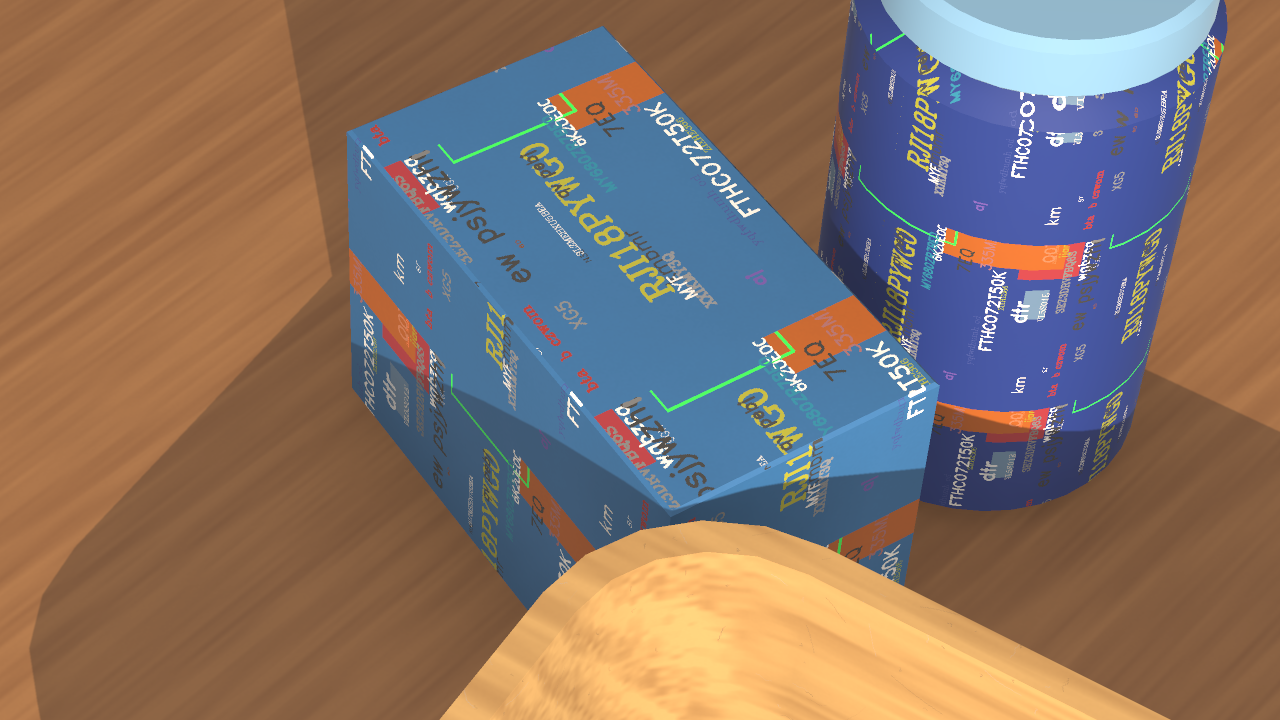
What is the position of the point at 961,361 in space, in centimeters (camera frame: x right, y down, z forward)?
(6.8, 0.0, 70.4)

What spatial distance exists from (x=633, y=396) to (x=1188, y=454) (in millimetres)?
166

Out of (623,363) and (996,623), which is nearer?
(623,363)

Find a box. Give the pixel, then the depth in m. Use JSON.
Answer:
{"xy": [615, 328], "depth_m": 0.666}

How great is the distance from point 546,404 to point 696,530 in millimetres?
52

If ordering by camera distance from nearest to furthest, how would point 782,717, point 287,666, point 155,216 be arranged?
point 782,717 < point 287,666 < point 155,216

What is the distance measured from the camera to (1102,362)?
712 millimetres

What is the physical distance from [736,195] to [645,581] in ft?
0.332

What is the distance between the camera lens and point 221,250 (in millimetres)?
788

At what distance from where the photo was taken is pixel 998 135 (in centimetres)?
65.5

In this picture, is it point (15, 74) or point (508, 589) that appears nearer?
point (508, 589)

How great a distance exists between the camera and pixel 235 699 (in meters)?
0.702

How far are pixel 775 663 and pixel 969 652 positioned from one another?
1.90 inches

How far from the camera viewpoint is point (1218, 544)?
74.4 cm

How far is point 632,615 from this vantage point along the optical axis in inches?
24.93

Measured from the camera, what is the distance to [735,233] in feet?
2.247

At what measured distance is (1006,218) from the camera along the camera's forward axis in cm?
67.1

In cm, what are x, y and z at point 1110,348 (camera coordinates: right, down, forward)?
(10.0, -0.2, 71.0)
